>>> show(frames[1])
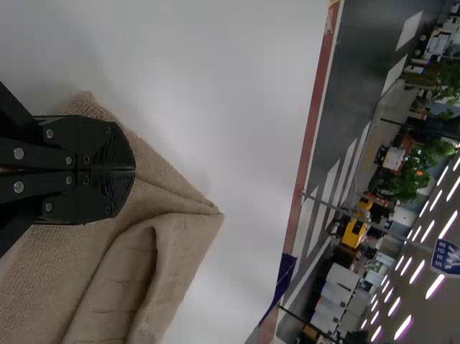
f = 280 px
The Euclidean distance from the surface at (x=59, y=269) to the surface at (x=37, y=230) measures 40 mm.
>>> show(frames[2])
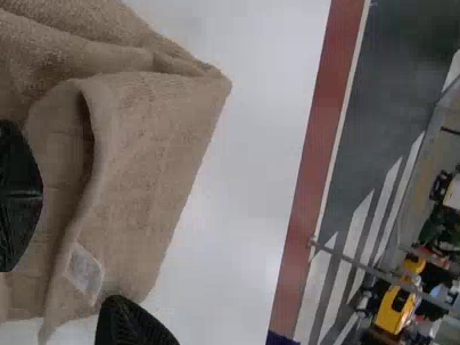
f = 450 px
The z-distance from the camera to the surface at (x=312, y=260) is 4043 mm.
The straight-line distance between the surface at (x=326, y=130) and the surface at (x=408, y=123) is 2545 mm.
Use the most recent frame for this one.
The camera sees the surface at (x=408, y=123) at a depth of 5253 mm.
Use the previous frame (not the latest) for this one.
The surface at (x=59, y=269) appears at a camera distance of 209 mm.
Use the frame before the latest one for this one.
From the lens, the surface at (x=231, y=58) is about 293 mm away.
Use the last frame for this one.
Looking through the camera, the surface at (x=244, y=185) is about 485 mm away.
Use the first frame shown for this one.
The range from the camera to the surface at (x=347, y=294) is 7880 mm.
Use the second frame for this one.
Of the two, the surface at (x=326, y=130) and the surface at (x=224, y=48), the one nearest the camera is the surface at (x=224, y=48).
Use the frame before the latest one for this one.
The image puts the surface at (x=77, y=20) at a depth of 168 mm.
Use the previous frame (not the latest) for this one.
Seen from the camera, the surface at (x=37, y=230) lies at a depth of 187 mm.
